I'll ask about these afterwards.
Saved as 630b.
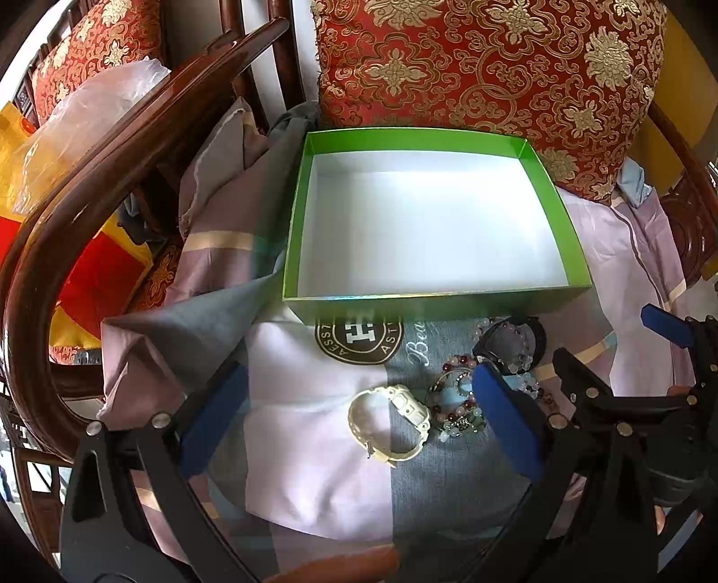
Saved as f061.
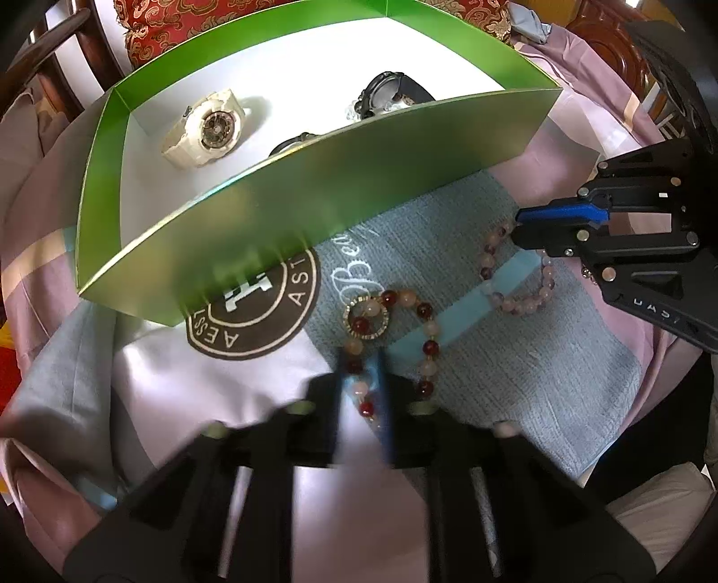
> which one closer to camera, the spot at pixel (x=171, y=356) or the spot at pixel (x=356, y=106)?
the spot at pixel (x=171, y=356)
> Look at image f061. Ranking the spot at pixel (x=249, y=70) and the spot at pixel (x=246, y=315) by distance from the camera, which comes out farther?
the spot at pixel (x=249, y=70)
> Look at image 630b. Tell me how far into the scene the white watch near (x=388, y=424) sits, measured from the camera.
8.5 in
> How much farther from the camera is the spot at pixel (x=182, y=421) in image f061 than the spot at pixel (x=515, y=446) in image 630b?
1.6 in
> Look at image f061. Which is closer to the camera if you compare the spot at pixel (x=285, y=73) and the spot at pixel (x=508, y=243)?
the spot at pixel (x=508, y=243)
